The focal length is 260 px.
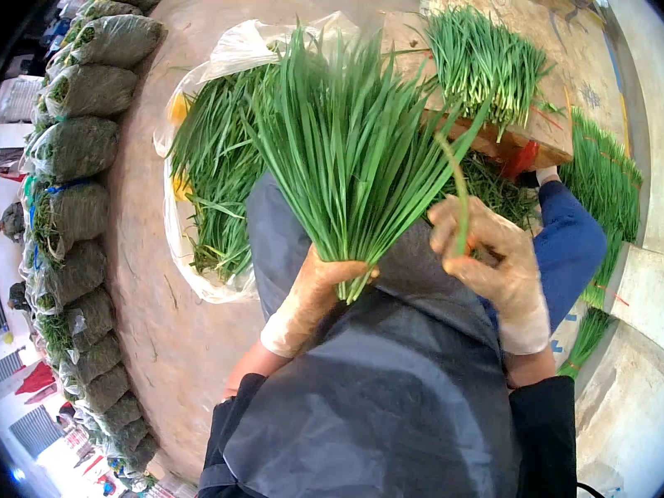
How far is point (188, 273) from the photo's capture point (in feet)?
1.710

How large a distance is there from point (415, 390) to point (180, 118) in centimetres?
67.0

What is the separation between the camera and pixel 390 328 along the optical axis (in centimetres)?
34.1

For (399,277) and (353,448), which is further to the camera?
(399,277)

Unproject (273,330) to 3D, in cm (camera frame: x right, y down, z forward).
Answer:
(-8.4, 11.5, 34.3)

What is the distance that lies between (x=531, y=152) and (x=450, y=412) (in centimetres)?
56.0

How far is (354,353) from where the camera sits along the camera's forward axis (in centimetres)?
29.8

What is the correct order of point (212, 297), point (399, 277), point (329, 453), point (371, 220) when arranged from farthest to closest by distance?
point (212, 297)
point (399, 277)
point (371, 220)
point (329, 453)

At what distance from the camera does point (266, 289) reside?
0.434 metres

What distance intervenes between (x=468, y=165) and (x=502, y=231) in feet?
1.788

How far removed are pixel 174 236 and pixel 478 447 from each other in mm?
646

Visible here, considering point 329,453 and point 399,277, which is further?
point 399,277

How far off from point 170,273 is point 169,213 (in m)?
0.736

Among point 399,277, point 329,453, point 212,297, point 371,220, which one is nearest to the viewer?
point 329,453

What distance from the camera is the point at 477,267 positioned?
16.5cm

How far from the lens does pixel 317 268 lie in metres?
0.299

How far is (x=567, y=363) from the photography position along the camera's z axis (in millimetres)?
629

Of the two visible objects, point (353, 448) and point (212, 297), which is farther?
point (212, 297)

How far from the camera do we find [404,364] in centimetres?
25.9

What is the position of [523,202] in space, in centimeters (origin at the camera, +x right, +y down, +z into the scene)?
(63.8, -16.1, 66.7)

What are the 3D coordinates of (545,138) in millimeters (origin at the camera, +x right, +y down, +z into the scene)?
(461, -247, 367)

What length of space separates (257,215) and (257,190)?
0.043 m

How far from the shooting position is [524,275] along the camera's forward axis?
159 mm
